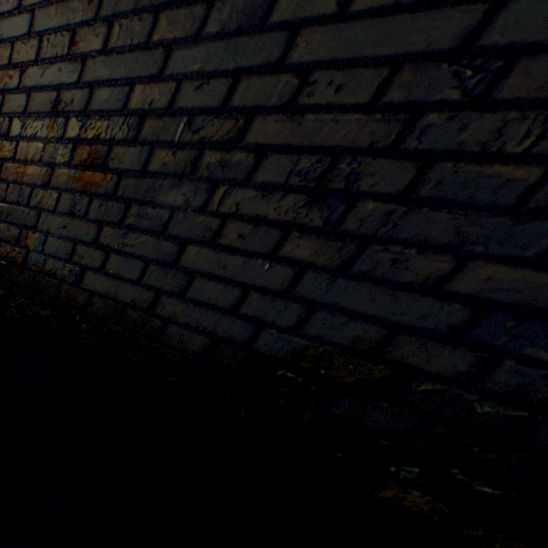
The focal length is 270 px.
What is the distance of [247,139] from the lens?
65 centimetres

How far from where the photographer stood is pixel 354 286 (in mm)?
587

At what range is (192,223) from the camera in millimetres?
746

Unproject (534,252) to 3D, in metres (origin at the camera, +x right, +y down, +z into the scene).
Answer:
(0.44, -0.04, 0.46)

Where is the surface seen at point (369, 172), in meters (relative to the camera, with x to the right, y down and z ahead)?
(0.19, -0.20, 0.55)

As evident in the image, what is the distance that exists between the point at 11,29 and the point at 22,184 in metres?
0.53

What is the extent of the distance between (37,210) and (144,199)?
0.57 metres

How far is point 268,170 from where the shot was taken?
64cm

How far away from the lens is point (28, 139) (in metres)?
1.01

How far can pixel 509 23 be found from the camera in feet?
1.45

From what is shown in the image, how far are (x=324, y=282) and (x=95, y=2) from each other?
1.04 metres

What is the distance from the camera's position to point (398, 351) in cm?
56

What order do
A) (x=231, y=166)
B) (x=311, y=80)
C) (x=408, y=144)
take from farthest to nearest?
1. (x=231, y=166)
2. (x=311, y=80)
3. (x=408, y=144)

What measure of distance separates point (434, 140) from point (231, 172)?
1.43 feet

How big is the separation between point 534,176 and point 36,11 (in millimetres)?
1483

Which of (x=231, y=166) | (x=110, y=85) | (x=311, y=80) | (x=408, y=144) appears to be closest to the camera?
(x=408, y=144)

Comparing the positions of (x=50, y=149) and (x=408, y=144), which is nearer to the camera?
(x=408, y=144)

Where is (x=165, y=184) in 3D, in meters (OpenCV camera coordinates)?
(-0.30, -0.25, 0.77)

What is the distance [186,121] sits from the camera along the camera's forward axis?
72 centimetres

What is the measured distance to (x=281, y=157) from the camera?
2.04 ft

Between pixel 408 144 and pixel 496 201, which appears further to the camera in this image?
pixel 408 144

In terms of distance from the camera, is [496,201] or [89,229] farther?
[89,229]

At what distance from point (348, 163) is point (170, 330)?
663 mm
